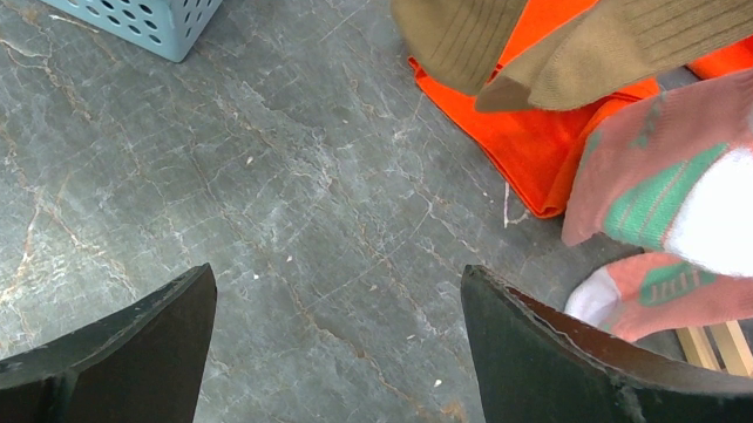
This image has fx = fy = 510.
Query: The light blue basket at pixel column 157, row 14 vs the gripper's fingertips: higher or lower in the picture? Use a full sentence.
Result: The light blue basket at pixel column 157, row 14 is higher in the picture.
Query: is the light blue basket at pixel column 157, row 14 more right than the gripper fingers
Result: Nope.
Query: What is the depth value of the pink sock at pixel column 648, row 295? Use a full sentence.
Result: The depth of the pink sock at pixel column 648, row 295 is 32 cm.
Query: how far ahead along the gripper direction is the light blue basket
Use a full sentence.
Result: Projected onto the approach axis, the distance from the fingertips to the light blue basket comes to 20 cm.
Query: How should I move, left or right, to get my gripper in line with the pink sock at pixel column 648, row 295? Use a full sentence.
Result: To line up with the pink sock at pixel column 648, row 295, the gripper must shift right.
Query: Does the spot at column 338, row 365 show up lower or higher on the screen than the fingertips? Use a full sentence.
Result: In the photo, the spot at column 338, row 365 appears lower than the fingertips.
